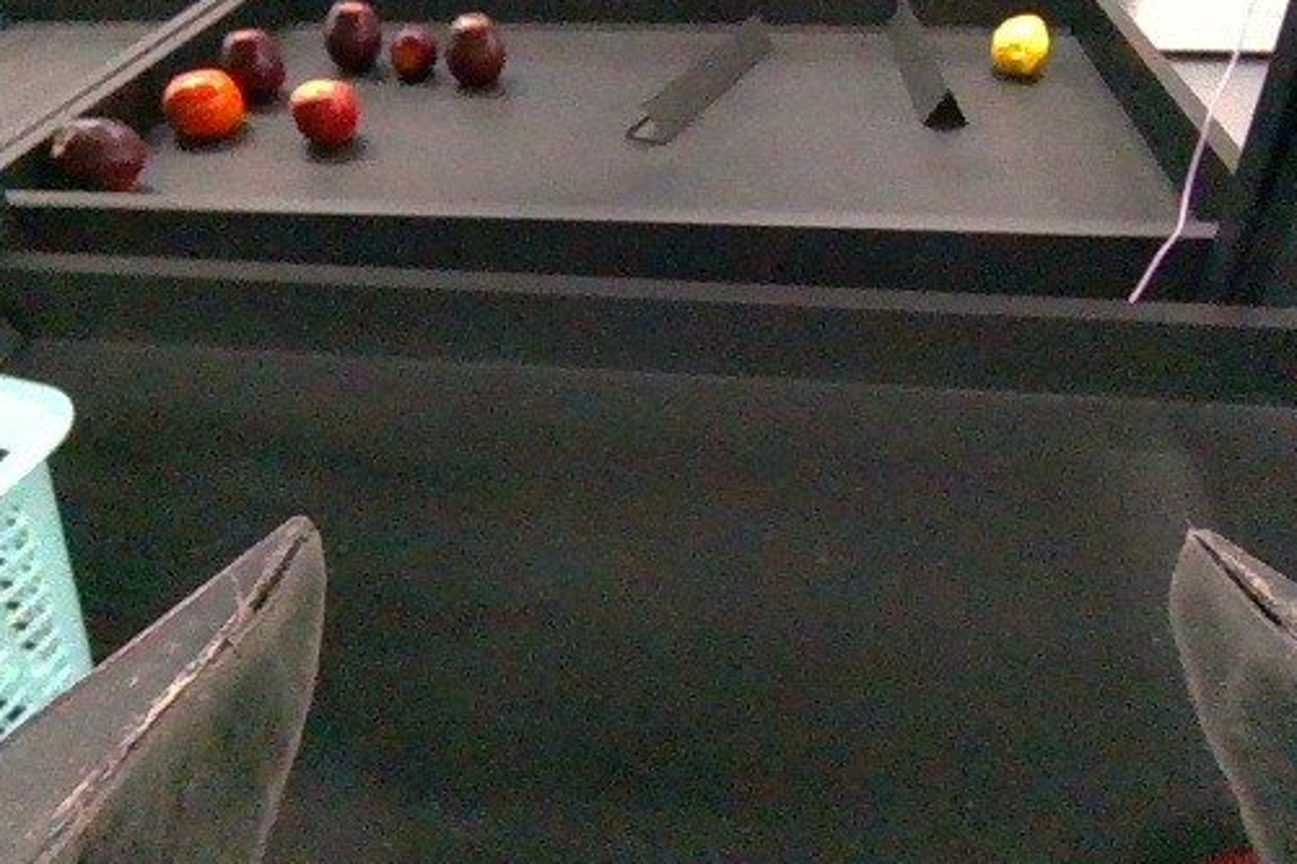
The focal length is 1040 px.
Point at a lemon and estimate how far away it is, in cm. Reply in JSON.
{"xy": [1020, 45], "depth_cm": 124.6}
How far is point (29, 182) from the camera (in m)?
1.019
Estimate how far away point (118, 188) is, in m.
1.049
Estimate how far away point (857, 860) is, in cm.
48.0
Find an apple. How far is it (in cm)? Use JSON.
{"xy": [325, 105], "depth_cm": 113.1}
